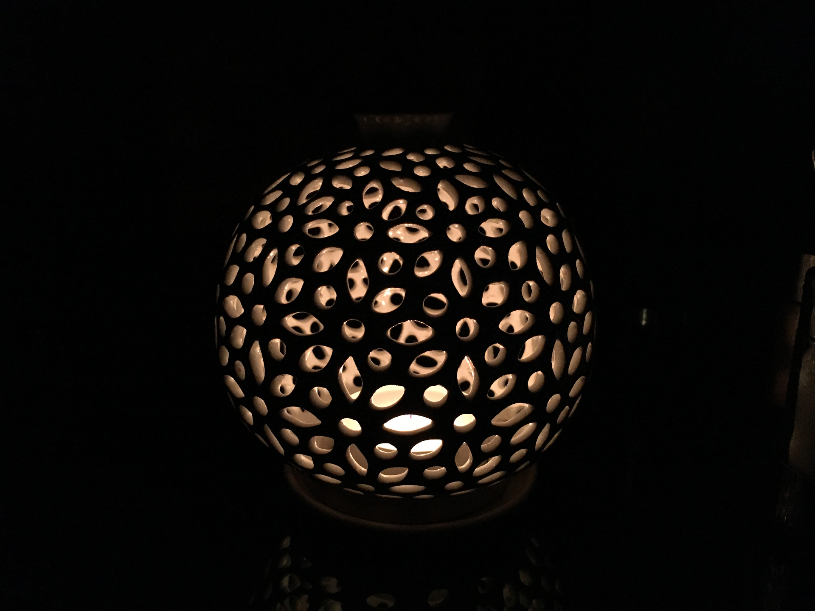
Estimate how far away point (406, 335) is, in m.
0.217
